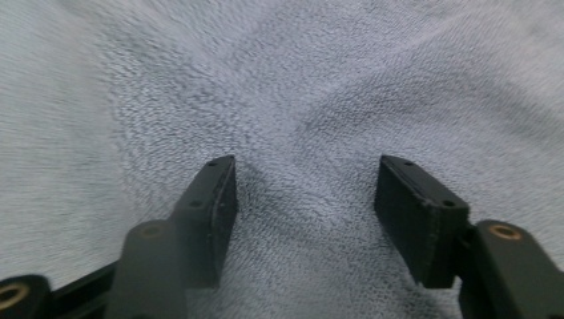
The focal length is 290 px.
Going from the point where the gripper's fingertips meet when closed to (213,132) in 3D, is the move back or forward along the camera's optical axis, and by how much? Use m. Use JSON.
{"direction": "forward", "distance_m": 0.033}

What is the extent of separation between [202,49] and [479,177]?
15.6 cm

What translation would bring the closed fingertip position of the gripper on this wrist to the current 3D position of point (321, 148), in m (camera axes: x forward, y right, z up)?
(0.016, 0.009, 0.011)

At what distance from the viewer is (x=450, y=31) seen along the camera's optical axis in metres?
0.156

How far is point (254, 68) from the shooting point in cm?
15.7

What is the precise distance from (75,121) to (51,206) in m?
0.045

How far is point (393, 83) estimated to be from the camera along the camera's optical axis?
0.148 m

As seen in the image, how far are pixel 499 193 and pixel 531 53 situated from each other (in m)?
0.080

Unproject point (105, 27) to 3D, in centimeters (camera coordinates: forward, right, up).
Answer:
(16.5, -10.1, 7.6)

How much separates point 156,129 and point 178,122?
0.039 ft

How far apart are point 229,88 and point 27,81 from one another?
0.111 meters

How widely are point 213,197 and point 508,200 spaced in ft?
0.443

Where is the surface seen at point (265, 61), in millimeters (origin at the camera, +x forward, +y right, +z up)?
(158, -9, 53)

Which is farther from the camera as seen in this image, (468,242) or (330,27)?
(330,27)

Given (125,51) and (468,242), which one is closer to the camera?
(468,242)

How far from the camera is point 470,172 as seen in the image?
13.7 centimetres

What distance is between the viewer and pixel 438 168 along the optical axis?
0.131m

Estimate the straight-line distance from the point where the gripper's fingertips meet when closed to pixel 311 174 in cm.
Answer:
1.4

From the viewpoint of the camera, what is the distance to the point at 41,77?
0.517 feet

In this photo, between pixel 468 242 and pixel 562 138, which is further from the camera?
pixel 562 138

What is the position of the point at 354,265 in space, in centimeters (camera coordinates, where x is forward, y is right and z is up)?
(12.7, 3.2, -4.7)

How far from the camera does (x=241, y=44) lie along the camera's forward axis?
16.2 centimetres

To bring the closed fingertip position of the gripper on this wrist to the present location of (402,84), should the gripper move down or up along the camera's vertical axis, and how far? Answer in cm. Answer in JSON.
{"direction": "up", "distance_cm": 4.5}

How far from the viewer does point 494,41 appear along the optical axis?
15.3 centimetres

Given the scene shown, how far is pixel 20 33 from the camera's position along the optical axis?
16.7cm
